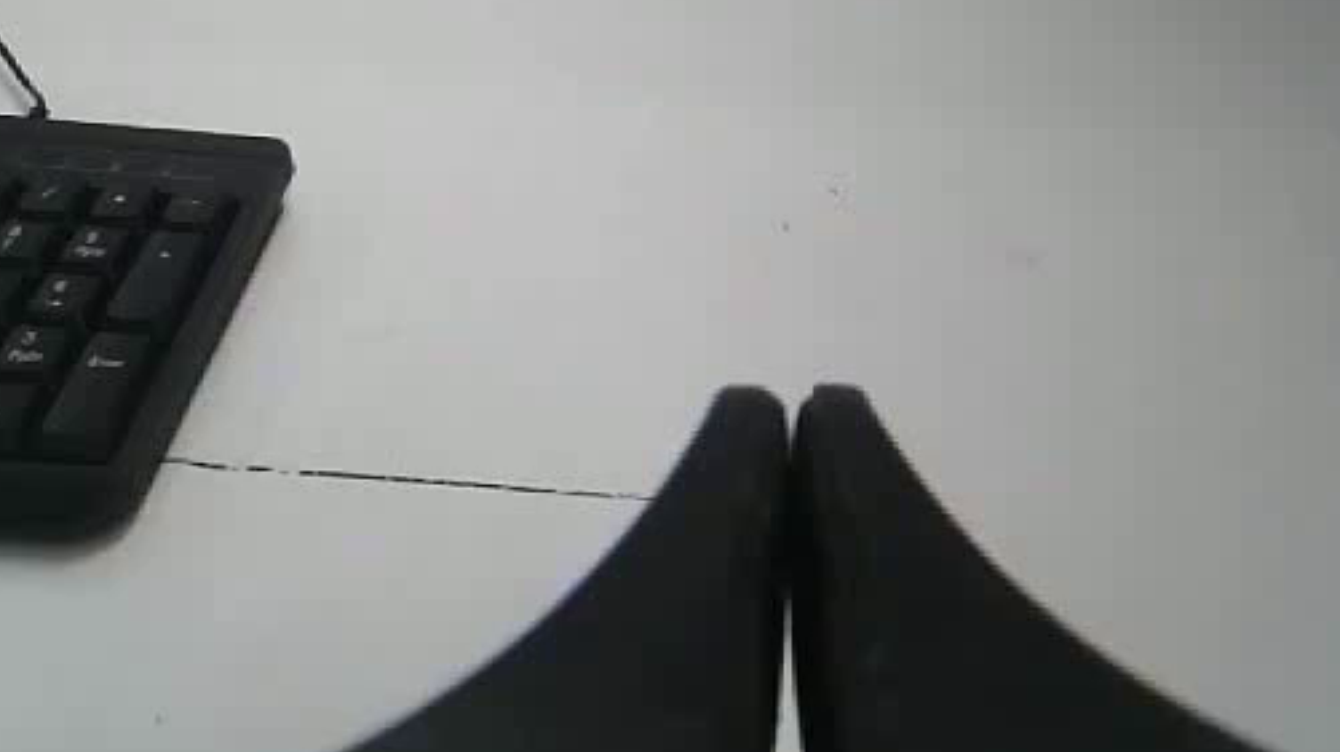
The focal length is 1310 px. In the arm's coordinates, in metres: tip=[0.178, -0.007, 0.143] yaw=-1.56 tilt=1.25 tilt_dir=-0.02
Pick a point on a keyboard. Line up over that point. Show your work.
Keyboard: at (62, 301)
Going straight down, the gripper lands: below the picture
Gap right in the picture ≈ -0.164 m
Gap up in the picture ≈ 0.172 m
Picture right, in the arm's axes = (cos(yaw), sin(yaw)) = (cos(-1.56), sin(-1.56)) = (0.011, -1.000)
Picture up, in the arm's axes = (-sin(yaw), cos(yaw)) = (1.000, 0.011)
Move = gap right × picture right + gap up × picture up = -0.164 × (0.011, -1.000) + 0.172 × (1.000, 0.011) = (0.170, 0.166) m
New position = tip + move = (0.178, -0.007) + (0.170, 0.166) = (0.348, 0.159) m
Length of the move = √(0.170² + 0.166²) = 0.238 m
Lined up to begin with (within 0.02 m)? 0.238 ≥ 0.02, so no
